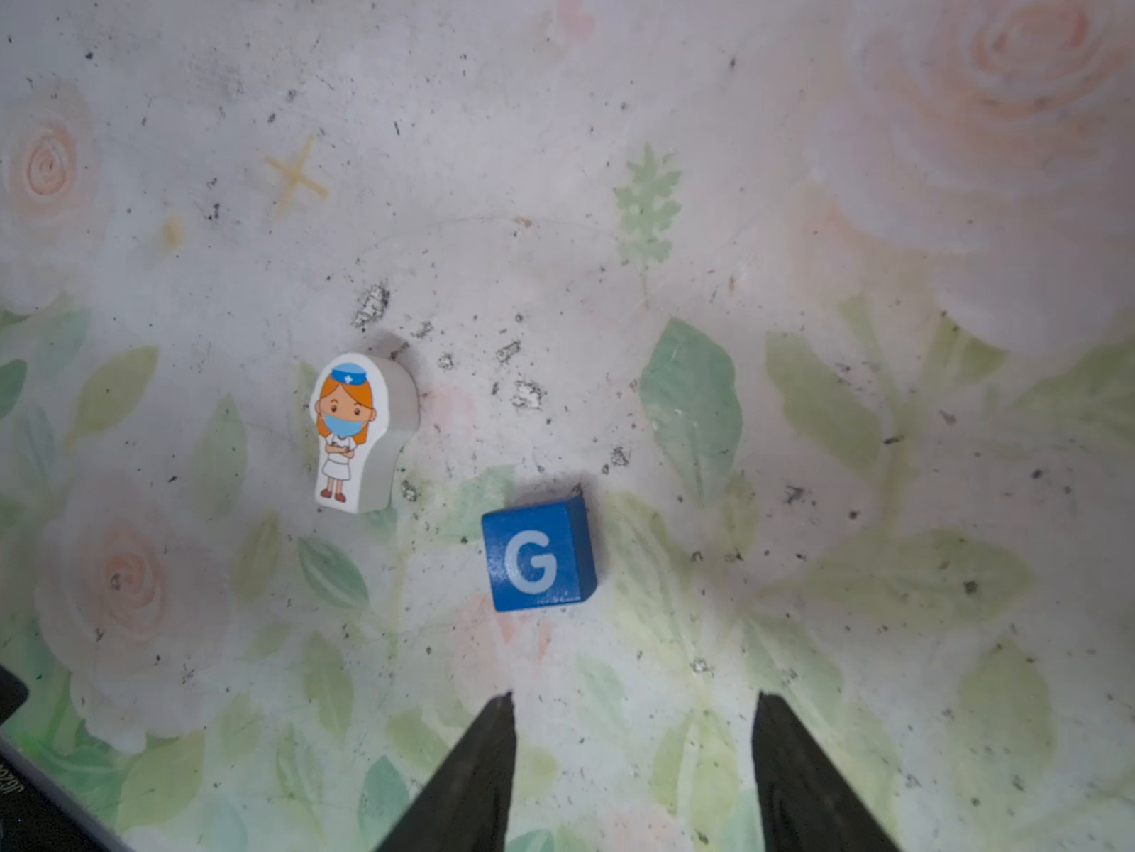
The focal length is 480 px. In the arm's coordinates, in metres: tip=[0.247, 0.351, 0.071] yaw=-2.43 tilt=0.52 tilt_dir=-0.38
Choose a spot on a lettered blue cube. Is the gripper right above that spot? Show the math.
Lettered blue cube: at (541, 566)
Going straight down, the gripper lands at: (676, 618)
Offset right in the image ≈ -0.038 m
Offset up in the image ≈ 0.017 m
Image right, in the arm's axes = (cos(yaw), sin(yaw)) = (cos(-2.43), sin(-2.43)) = (-0.757, -0.653)
Image up, in the arm's axes = (-sin(yaw), cos(yaw)) = (0.653, -0.757)
Move = offset right * image right + offset up * image up = -0.038 * (-0.757, -0.653) + 0.017 * (0.653, -0.757) = (0.040, 0.012) m
Target = tip + move = (0.247, 0.351) + (0.040, 0.012) = (0.287, 0.363) m
Distance to move = sqrt(0.040^2 + 0.012^2) = 0.042 m
Lined up (within 0.02 m)? 0.042 >= 0.02, so no
